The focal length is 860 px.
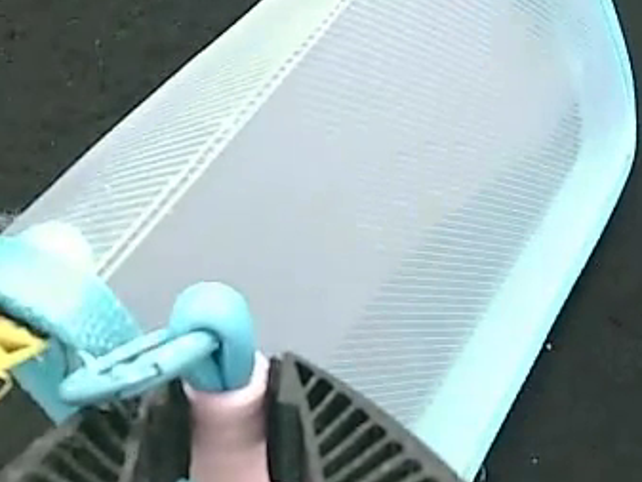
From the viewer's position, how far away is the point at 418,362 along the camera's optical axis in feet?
0.66

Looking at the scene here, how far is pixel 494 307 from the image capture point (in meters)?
0.23

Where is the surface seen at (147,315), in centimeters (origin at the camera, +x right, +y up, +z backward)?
(-3.1, -1.3, -15.4)

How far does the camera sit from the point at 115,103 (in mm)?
260

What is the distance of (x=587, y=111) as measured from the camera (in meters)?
0.27

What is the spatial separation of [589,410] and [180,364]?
0.522 feet

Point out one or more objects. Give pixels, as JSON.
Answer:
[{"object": "blue ring", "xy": [143, 355]}]

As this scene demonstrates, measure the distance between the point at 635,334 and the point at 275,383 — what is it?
0.529 feet

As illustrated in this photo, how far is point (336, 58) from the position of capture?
19.0 centimetres

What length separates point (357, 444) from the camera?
0.11 meters

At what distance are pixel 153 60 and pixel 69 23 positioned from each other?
2.9 cm

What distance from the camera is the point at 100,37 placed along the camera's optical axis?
26.9 cm

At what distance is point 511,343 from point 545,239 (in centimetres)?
3.6

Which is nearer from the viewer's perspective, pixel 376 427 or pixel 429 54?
pixel 376 427

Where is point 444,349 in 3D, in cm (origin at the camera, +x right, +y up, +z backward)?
(3.0, -2.7, -21.0)

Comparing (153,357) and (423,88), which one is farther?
(423,88)

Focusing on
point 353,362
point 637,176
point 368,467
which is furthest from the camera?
point 637,176

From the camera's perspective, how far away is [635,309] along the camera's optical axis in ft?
0.84
